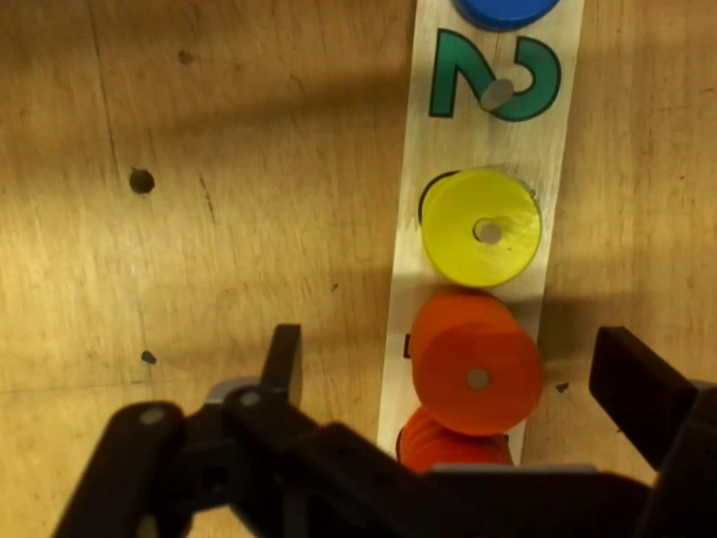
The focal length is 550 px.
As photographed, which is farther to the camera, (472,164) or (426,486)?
(472,164)

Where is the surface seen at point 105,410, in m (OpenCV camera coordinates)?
(-0.104, 0.058, 0.223)

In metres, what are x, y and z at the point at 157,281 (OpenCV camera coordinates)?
(-0.078, 0.005, 0.212)

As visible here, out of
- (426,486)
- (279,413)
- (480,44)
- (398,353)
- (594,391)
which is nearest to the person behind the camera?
(426,486)

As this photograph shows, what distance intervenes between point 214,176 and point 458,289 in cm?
9.9

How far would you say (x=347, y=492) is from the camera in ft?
0.27

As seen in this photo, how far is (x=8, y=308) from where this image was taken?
0.22m

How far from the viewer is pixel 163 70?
0.647 ft

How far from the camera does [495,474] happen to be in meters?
0.10

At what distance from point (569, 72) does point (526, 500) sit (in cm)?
15.0

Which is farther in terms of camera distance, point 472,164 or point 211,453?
point 472,164

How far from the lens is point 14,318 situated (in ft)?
0.72

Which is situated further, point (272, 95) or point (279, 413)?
point (272, 95)

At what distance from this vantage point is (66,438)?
227mm

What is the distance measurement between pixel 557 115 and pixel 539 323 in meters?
0.07

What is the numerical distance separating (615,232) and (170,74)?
0.559ft

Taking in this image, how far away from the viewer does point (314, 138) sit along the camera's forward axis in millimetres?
198

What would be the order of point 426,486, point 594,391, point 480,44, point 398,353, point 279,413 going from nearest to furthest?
point 426,486 < point 279,413 < point 594,391 < point 480,44 < point 398,353

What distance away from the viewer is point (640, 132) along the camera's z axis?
0.631ft

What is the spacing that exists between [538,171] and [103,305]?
17.2 cm

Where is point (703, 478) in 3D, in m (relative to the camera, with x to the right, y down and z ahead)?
(0.053, 0.032, 0.086)

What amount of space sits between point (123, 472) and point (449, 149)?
0.15 metres

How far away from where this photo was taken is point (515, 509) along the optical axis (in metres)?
0.09
